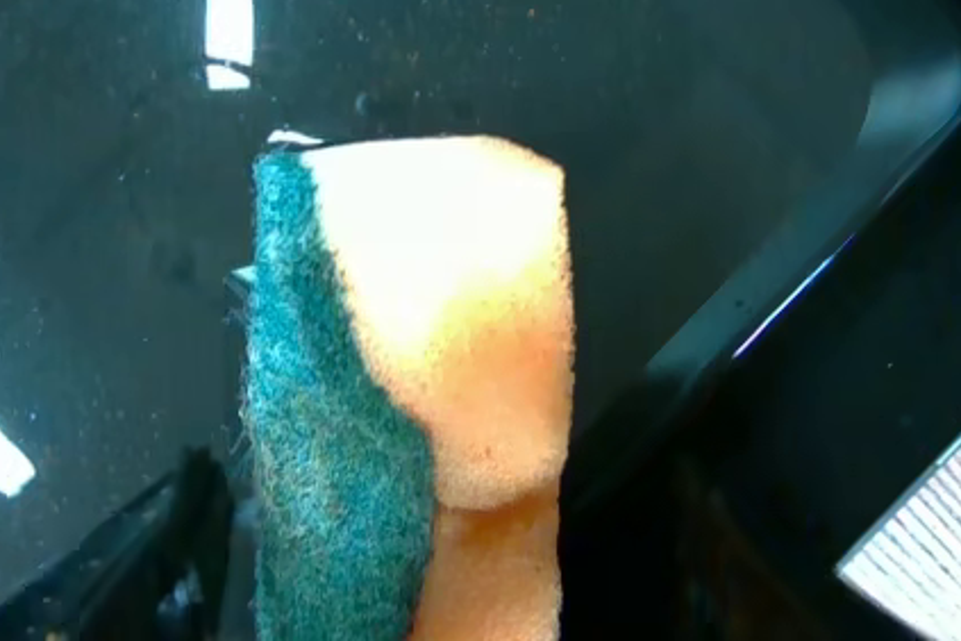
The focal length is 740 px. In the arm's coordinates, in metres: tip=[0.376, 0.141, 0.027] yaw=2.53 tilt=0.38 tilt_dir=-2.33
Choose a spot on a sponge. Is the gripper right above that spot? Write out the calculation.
Sponge: pixel (444, 323)
Where the gripper would land: (437, 495)
Gap right in the picture ≈ 0.000 m
Gap up in the picture ≈ 0.026 m
Picture right, in the arm's axes = (cos(yaw), sin(yaw)) = (cos(2.53), sin(2.53)) = (-0.819, 0.574)
Picture up, in the arm's axes = (-sin(yaw), cos(yaw)) = (-0.574, -0.819)
Move = gap right · picture right + gap up · picture up = 0.000 · (-0.819, 0.574) + 0.026 · (-0.574, -0.819) = (-0.015, -0.021) m
New position = tip + move = (0.376, 0.141) + (-0.015, -0.021) = (0.361, 0.120) m
Distance to move = √((-0.015)² + (-0.021)²) = 0.026 m
Lined up (within 0.02 m)? 0.026 ≥ 0.02, so no
